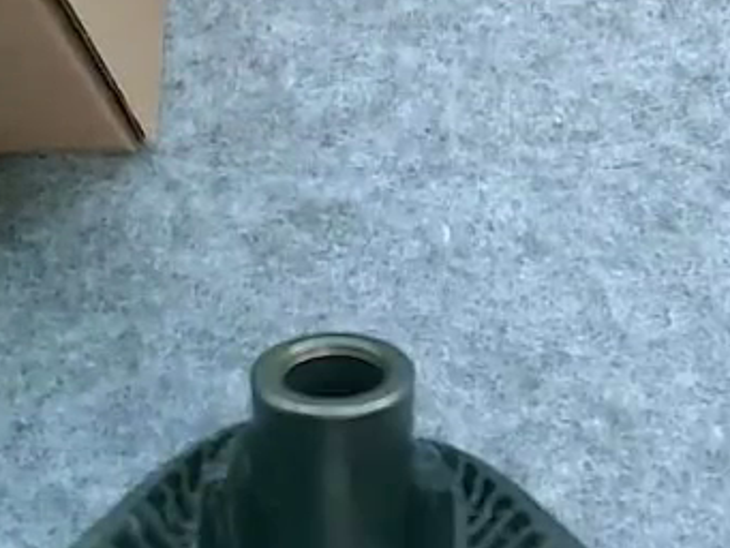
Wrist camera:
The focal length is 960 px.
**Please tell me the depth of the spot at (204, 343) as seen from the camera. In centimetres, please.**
approximately 19 cm

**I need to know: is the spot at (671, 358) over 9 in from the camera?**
nope

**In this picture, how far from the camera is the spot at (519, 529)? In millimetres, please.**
approximately 104 mm

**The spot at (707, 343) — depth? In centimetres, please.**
approximately 17 cm

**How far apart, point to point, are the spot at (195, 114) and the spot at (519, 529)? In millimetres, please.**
approximately 130 mm

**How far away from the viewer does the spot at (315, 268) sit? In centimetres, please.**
approximately 19 cm

